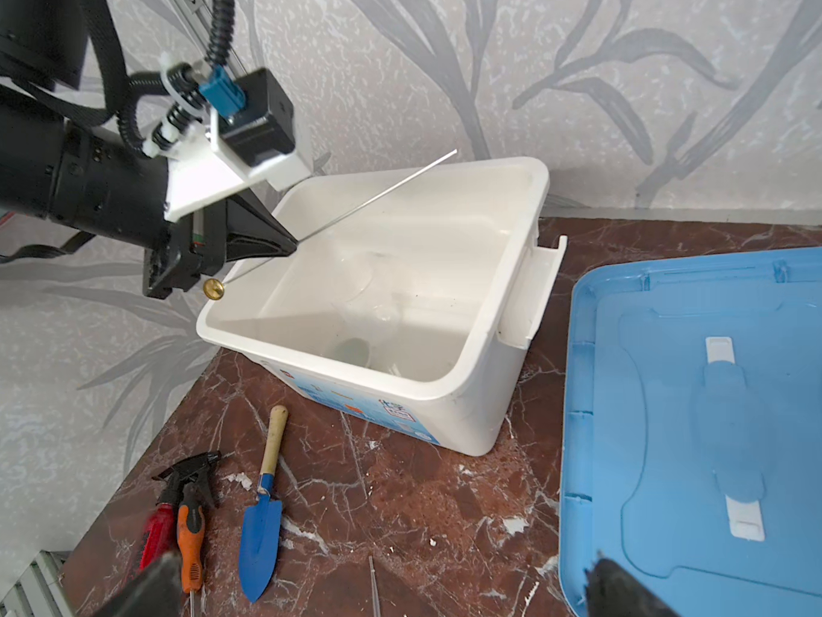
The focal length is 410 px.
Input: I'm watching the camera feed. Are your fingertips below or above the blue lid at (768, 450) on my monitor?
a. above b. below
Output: b. below
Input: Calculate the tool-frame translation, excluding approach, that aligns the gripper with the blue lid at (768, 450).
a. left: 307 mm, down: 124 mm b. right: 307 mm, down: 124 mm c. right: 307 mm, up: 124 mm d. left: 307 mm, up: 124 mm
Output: b. right: 307 mm, down: 124 mm
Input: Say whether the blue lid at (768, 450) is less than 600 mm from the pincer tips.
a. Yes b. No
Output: a. Yes
